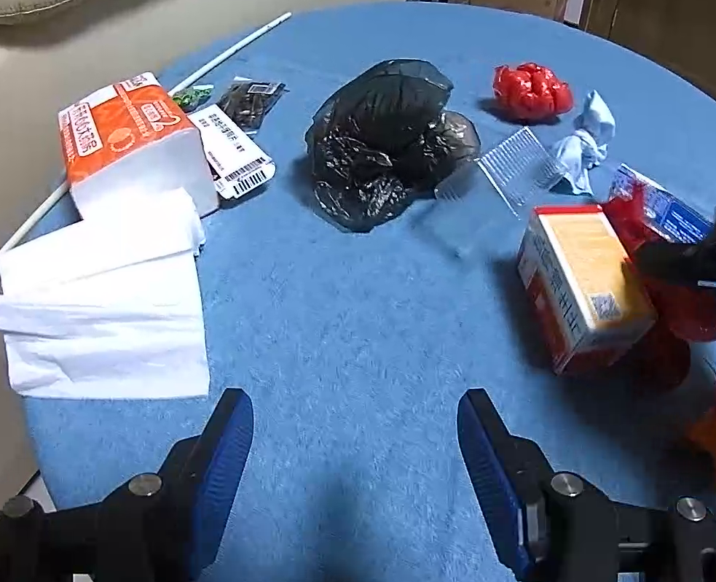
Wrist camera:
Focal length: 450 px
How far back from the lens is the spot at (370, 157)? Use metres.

About 0.278 m.

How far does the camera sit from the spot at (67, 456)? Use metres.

Roughly 0.185 m.

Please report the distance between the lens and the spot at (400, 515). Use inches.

The camera is 6.7 in from the spot at (400, 515).

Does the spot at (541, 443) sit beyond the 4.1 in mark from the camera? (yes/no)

yes

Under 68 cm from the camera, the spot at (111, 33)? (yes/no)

yes

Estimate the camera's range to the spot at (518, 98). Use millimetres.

350 mm or so.

